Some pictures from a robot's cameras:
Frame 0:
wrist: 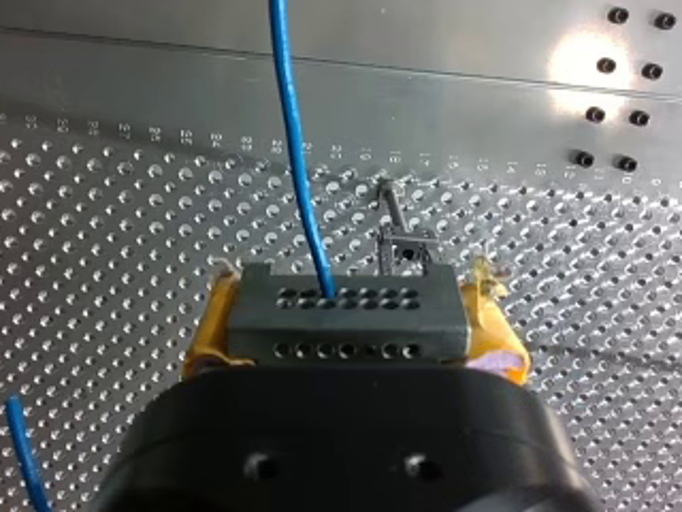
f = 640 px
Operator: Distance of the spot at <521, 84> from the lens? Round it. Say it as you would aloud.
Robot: Forty-two centimetres
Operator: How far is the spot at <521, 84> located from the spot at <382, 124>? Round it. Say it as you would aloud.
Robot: Nine centimetres
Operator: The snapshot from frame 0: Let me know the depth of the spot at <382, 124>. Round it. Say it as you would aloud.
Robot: Forty-two centimetres
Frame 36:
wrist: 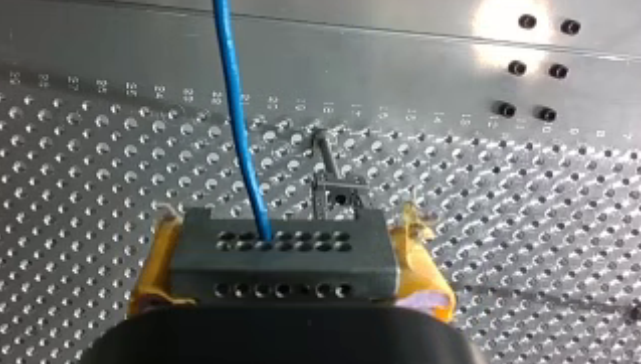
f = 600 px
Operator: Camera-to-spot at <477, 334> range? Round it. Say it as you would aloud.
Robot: Fifty-one centimetres
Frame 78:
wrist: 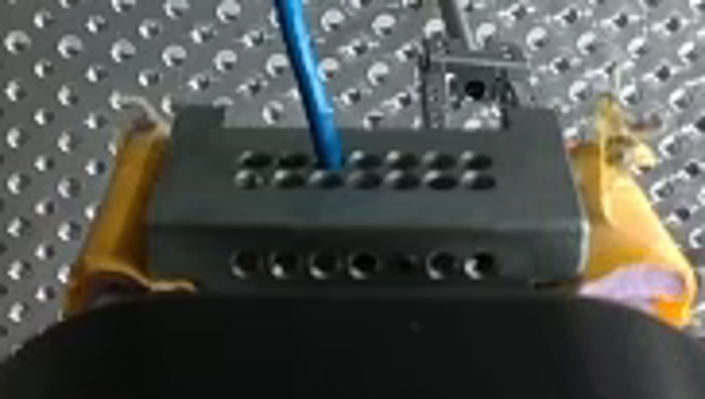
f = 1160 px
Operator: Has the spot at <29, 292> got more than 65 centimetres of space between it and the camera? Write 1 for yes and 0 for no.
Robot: 0
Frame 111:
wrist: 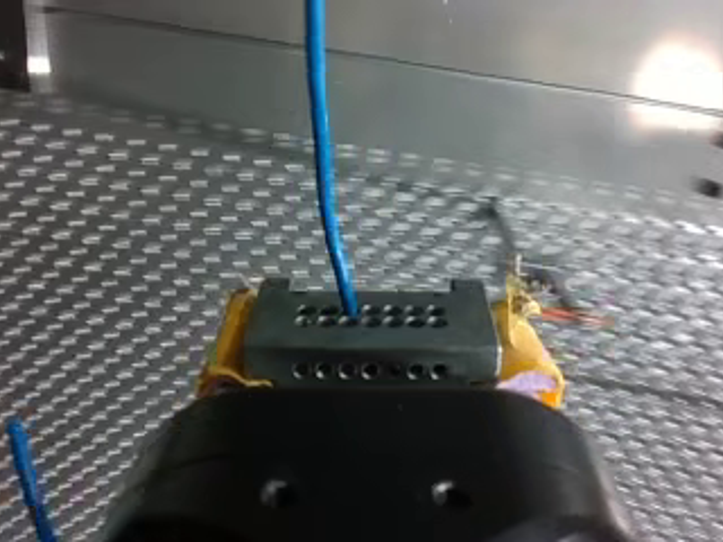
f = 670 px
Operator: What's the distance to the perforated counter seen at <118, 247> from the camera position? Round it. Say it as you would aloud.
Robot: Forty-six centimetres
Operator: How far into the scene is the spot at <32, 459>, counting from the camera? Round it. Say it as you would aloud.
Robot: Fifty-two centimetres
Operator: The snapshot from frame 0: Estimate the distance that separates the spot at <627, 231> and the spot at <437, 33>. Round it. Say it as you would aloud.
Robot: Nineteen centimetres
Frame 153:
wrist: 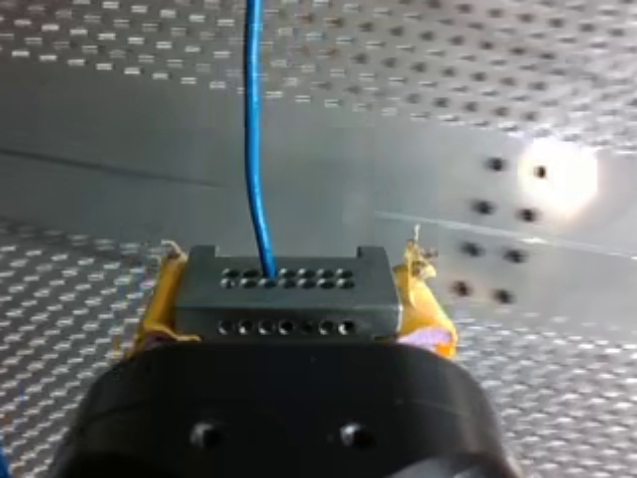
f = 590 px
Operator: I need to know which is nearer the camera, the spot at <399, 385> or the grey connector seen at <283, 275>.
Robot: The spot at <399, 385>
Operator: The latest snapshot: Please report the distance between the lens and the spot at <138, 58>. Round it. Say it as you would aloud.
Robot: Forty centimetres
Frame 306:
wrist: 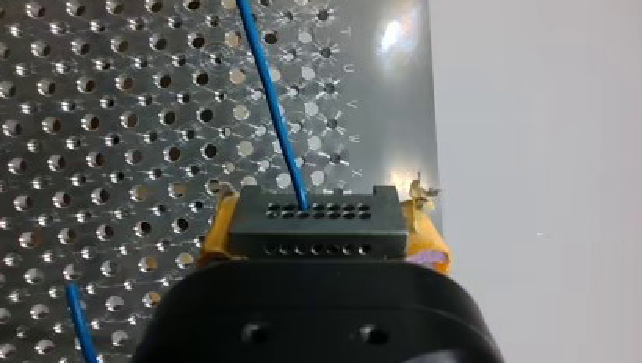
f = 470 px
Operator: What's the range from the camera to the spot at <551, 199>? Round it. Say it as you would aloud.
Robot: Thirty centimetres
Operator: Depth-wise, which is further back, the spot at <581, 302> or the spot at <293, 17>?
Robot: The spot at <581, 302>
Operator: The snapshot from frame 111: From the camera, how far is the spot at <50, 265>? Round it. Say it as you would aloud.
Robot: Forty-six centimetres
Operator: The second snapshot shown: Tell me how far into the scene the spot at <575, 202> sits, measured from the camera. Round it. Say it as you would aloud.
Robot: Forty-seven centimetres
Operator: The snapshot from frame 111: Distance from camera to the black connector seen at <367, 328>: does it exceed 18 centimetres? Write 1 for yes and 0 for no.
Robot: 0
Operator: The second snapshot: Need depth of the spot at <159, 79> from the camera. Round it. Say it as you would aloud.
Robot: Forty-two centimetres
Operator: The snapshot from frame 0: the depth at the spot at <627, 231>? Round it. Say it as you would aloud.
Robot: Forty-five centimetres
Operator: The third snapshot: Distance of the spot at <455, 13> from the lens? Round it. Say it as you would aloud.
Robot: Thirty-eight centimetres
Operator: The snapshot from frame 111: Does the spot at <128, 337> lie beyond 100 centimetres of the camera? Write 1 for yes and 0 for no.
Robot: 0
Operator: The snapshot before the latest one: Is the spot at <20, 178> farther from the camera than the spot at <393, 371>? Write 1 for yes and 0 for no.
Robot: 1
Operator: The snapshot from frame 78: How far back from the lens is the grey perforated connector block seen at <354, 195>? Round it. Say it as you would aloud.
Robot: Eleven centimetres
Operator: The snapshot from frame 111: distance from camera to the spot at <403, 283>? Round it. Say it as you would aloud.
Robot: Forty-six centimetres
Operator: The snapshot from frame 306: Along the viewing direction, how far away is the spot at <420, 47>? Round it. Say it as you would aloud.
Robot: Twenty-seven centimetres
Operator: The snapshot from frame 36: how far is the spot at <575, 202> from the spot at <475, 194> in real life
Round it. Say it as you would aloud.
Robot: Eight centimetres
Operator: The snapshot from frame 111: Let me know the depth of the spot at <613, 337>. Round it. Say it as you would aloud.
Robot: Forty-six centimetres
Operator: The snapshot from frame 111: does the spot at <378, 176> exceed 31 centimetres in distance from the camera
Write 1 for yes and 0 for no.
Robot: 1
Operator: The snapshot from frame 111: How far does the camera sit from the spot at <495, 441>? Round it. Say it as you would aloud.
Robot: Eight centimetres
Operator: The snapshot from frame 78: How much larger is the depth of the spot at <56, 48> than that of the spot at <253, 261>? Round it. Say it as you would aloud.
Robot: Thirty-three centimetres
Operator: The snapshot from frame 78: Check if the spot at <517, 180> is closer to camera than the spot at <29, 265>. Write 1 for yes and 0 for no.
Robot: 1
